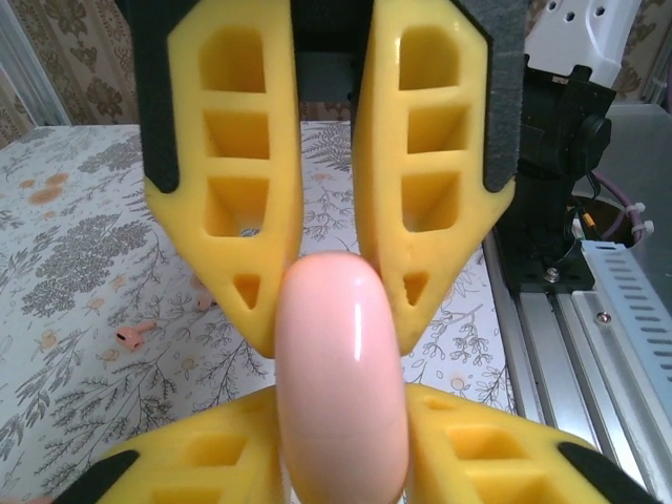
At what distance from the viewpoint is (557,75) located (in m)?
0.299

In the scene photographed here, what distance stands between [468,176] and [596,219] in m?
0.422

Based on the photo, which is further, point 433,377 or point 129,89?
point 129,89

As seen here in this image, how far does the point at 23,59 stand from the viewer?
68.1 centimetres

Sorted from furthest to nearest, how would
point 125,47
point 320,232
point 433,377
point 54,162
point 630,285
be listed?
point 125,47 → point 54,162 → point 320,232 → point 630,285 → point 433,377

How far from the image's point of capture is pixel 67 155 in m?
0.606

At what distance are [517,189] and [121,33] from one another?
65.0 cm

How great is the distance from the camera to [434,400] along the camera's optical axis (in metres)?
0.076

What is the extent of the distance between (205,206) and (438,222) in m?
0.043

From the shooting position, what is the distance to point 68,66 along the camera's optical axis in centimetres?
69.8

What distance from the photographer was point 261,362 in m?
0.312

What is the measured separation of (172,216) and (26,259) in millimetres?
468

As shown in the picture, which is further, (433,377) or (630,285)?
(630,285)

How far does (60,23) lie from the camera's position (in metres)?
0.652

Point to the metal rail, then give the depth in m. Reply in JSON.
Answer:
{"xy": [587, 357], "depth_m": 0.295}

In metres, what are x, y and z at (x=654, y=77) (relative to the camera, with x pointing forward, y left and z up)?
(0.592, -0.460, 0.256)

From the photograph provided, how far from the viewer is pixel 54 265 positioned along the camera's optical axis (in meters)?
0.416

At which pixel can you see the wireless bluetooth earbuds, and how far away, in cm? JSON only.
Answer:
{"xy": [132, 336], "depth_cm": 32.6}

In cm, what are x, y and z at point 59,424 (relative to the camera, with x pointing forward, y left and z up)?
(28.3, 19.6, -12.1)
